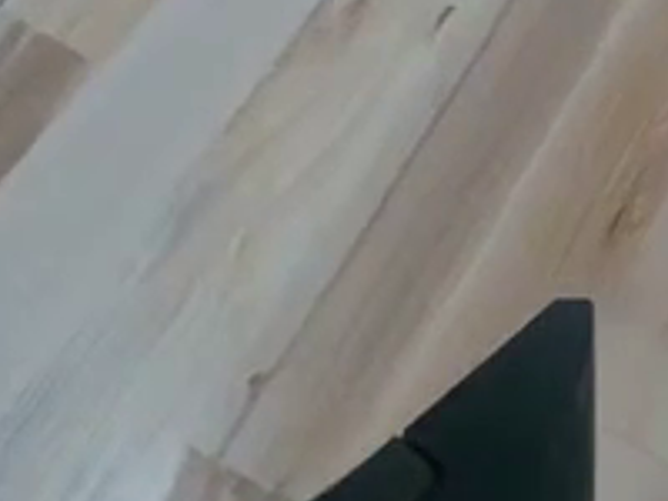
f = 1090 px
the depth at point column 526, row 265? Tell me briefly.
33 cm, roughly.
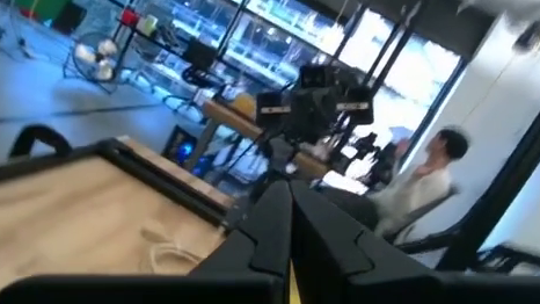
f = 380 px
the depth at point column 505, row 9? Tell me briefly.
420 cm, roughly.
